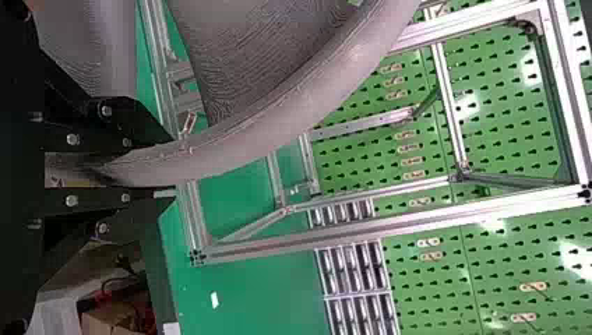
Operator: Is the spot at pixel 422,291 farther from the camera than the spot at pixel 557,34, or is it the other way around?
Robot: Looks like the spot at pixel 422,291.
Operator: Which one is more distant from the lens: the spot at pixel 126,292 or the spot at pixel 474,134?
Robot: The more distant is the spot at pixel 474,134.
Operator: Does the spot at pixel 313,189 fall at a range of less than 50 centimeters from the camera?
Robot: nope
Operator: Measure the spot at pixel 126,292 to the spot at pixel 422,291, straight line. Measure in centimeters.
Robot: Somewhere around 98.8 centimeters.
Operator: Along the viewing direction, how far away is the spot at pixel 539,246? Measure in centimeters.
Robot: I'd estimate 101.1 centimeters.
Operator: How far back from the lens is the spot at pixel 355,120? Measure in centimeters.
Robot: Around 111.3 centimeters.
